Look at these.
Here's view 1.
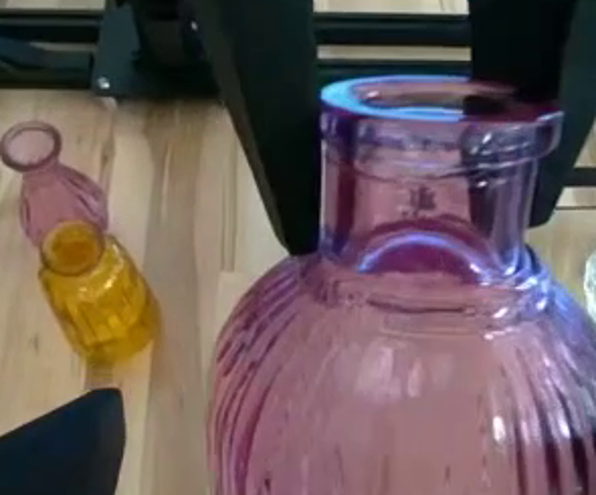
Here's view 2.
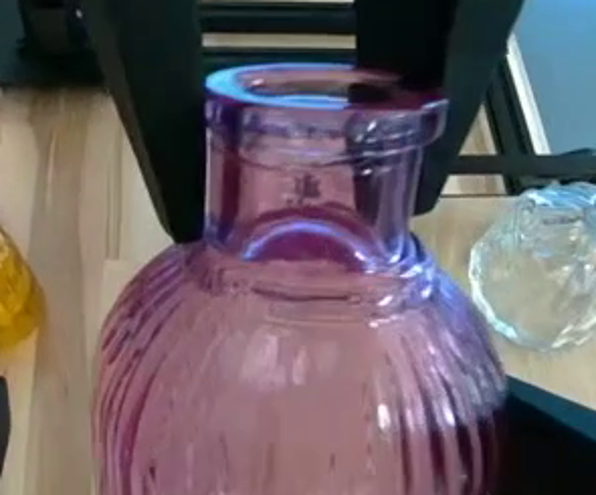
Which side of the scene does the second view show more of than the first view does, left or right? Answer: right
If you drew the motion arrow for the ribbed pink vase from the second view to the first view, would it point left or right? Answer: right
